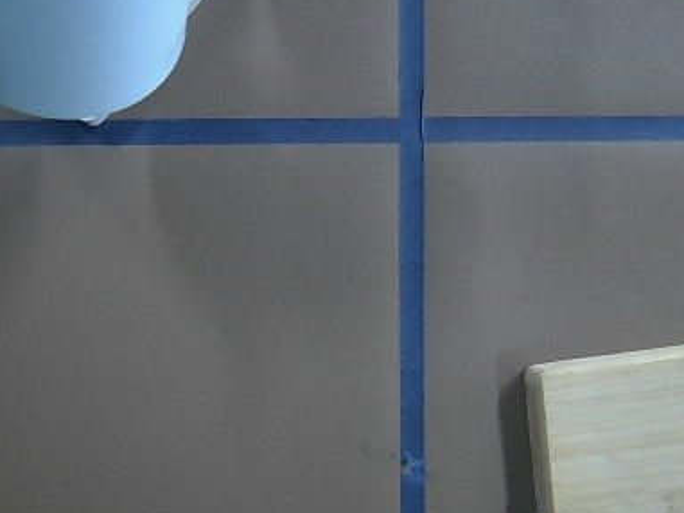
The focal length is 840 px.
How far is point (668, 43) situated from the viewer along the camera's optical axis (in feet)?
1.140

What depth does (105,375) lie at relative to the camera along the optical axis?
31.6 centimetres

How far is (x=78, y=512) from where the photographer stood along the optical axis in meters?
0.313

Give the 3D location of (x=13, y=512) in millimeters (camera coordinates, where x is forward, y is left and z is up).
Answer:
(310, 127, -99)

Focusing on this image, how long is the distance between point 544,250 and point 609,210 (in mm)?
30

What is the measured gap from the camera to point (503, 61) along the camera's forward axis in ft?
1.111

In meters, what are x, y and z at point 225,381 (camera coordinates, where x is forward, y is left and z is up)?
(0.322, 0.046, -0.049)

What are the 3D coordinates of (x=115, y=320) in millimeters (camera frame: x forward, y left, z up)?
(317, 88, -25)

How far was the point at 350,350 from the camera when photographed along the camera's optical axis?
0.329 m

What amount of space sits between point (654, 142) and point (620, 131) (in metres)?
0.015

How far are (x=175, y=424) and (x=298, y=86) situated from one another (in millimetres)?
140

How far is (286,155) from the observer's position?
1.072ft

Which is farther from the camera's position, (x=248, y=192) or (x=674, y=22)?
(x=674, y=22)

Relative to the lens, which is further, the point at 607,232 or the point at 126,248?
the point at 607,232

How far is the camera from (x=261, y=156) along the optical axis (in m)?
0.326

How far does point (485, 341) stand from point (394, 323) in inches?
1.47

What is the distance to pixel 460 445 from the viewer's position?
1.097ft

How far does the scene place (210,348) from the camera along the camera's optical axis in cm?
32.2

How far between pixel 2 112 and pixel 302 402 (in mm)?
161

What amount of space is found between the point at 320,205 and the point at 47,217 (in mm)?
105
